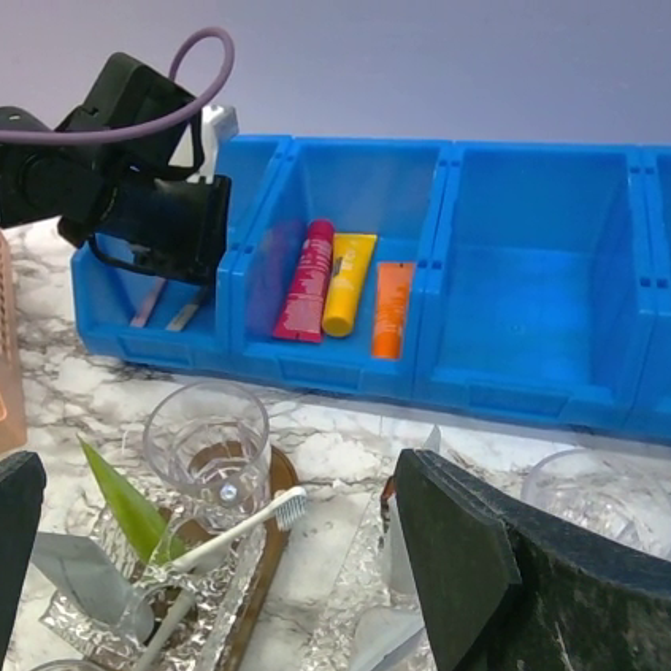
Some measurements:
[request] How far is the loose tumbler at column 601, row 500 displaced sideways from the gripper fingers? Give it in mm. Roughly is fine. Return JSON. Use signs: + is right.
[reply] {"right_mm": 264}
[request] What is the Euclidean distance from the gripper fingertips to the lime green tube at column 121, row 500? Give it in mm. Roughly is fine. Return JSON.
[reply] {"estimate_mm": 211}
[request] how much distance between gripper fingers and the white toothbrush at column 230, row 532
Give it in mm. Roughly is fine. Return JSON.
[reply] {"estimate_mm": 218}
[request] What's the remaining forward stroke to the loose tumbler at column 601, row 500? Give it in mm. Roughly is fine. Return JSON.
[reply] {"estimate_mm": 134}
